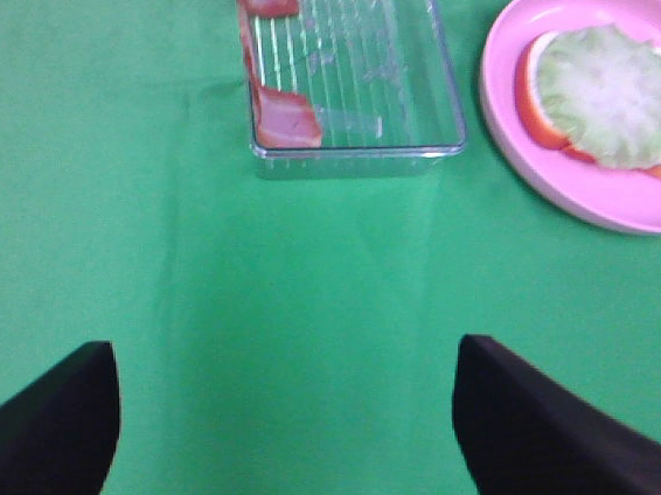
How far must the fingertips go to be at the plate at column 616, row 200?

Distance is 14.5 inches.

